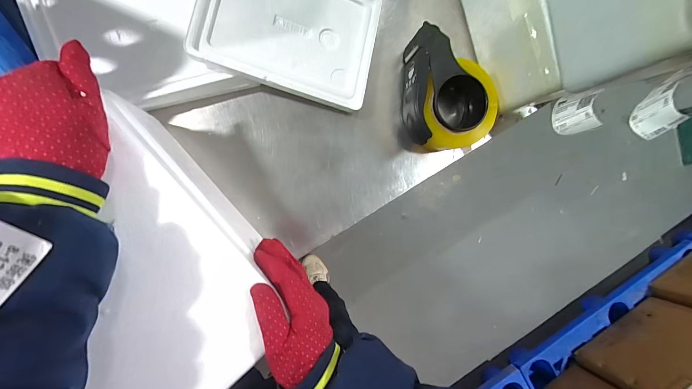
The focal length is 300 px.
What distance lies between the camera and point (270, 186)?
43.4 cm

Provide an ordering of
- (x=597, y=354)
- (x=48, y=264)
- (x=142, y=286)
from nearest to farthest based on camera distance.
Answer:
(x=48, y=264) < (x=142, y=286) < (x=597, y=354)

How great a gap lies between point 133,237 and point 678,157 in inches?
68.17

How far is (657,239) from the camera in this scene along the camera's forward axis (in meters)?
1.144

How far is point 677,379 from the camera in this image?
80.5 centimetres

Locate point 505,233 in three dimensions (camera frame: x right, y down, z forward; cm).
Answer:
(69.5, 17.2, 130.4)

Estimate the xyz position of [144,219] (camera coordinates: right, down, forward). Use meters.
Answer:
(-0.180, 0.022, 0.266)

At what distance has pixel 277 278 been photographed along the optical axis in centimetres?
29.7

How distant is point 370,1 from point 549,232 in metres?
1.234

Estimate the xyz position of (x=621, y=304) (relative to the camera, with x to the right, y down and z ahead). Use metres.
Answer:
(0.995, 0.397, 1.080)

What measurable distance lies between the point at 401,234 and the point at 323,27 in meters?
1.063

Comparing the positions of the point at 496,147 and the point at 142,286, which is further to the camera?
the point at 496,147

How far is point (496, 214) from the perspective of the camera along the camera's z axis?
51.72 inches

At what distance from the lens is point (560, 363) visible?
3.665 ft

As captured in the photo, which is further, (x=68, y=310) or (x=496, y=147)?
(x=496, y=147)

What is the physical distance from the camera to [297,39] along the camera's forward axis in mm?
397

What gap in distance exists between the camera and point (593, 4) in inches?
11.44

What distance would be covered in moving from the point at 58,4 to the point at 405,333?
1451 millimetres

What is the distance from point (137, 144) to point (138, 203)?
0.053 metres

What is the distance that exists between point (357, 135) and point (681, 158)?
1.456 meters

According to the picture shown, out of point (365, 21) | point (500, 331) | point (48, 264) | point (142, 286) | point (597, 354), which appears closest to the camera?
point (48, 264)

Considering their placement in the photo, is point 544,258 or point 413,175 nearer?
point 413,175

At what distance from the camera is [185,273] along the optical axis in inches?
10.90
